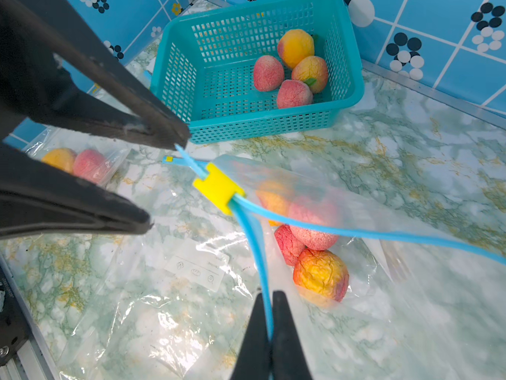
Operator: What's the straight-line gap from fingertip to the zip-top bag near <432, 274>?
Robot: 0.358 m
